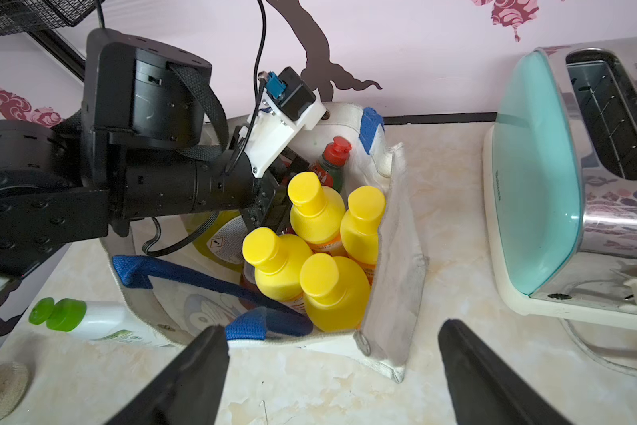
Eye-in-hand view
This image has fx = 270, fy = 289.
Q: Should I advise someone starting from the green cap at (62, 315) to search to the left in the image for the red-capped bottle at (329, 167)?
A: no
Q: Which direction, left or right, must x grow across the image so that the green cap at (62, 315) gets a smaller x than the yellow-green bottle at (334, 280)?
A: right
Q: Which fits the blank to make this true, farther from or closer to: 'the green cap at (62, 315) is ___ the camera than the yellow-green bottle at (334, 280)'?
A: farther from
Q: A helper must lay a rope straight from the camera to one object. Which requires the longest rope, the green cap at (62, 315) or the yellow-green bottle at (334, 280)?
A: the green cap
